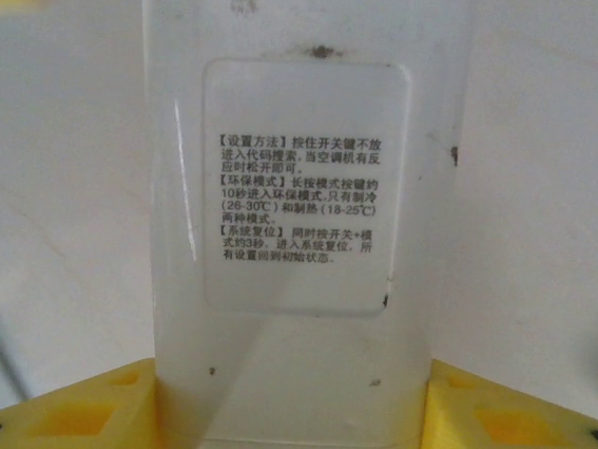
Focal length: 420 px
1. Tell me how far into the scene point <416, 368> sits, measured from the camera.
Its depth is about 7.6 centimeters.
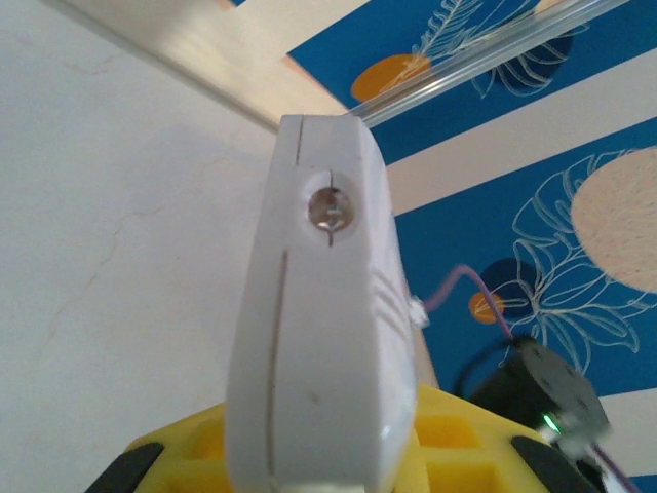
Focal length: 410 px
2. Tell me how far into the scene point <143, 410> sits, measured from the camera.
Its depth is about 37.0 centimeters.
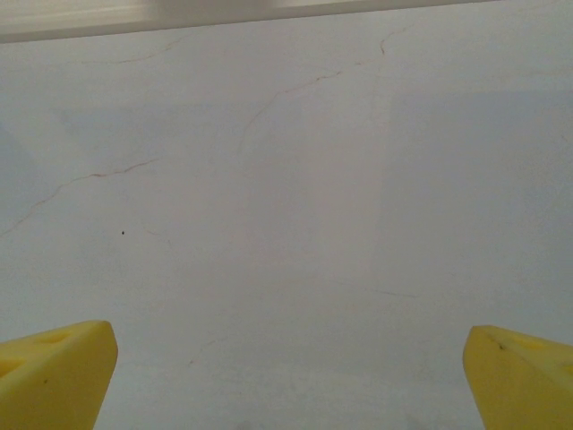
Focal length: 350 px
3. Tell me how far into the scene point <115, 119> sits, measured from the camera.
Its depth is about 29.4 centimeters.
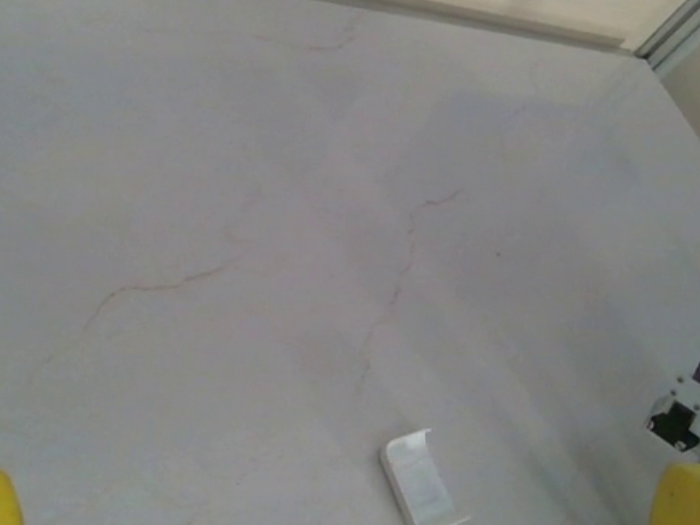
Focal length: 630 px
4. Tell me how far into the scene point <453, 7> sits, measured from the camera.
Its depth is about 69.2 centimeters.
